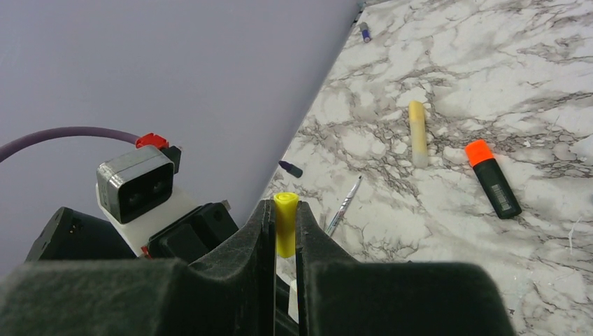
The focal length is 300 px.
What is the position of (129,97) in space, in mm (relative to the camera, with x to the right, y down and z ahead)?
(-319, -136, 569)

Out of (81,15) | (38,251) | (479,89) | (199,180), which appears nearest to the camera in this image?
(38,251)

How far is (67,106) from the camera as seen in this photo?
52.0 cm

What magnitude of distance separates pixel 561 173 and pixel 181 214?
15.40 inches

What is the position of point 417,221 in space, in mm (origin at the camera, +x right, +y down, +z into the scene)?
(166, 72, 424)

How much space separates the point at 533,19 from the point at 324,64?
463 millimetres

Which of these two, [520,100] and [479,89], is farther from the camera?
[479,89]

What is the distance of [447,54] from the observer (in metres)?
0.510

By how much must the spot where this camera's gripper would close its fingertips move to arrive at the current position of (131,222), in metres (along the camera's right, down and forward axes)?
(-0.109, 0.018, 0.059)

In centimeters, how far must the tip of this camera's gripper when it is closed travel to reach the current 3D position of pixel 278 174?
56.3

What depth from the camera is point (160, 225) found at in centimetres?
21.6

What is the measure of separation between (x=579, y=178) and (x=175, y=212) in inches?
15.72

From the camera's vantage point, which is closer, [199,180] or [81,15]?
[81,15]

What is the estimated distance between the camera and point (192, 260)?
202 millimetres

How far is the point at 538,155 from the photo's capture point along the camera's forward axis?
352 mm

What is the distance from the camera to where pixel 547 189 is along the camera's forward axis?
0.332 m

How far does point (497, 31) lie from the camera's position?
0.461m

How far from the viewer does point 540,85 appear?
38.3 cm

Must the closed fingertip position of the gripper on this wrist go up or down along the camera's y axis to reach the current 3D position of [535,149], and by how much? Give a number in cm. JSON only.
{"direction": "up", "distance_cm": 4.3}

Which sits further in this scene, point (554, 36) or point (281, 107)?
point (281, 107)

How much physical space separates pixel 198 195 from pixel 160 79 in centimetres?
25.8

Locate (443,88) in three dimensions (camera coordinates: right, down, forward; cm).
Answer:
(23.3, -13.1, 48.6)

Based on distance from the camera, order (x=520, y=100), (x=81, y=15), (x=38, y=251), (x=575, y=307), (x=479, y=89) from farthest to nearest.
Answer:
1. (x=81, y=15)
2. (x=479, y=89)
3. (x=520, y=100)
4. (x=575, y=307)
5. (x=38, y=251)

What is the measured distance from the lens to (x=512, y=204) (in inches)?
13.38

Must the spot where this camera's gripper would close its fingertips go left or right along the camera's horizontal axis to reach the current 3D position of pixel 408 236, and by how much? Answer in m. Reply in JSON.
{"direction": "right", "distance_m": 0.159}

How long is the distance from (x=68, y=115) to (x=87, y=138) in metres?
0.048

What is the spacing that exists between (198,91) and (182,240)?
500 mm
